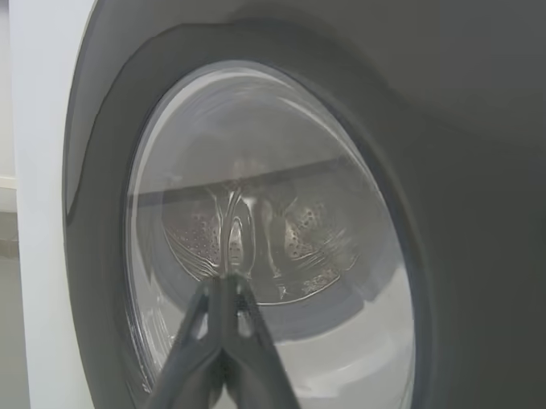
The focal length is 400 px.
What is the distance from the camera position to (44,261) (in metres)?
0.411

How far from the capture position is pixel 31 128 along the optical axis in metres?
0.368

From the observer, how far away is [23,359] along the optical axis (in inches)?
29.00

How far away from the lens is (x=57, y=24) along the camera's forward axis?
344mm

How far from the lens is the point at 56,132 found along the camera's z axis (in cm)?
37.2

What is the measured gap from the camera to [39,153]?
376 mm

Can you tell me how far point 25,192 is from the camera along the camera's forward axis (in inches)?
15.24

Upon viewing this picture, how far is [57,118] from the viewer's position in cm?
36.9

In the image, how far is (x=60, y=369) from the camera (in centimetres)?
45.5
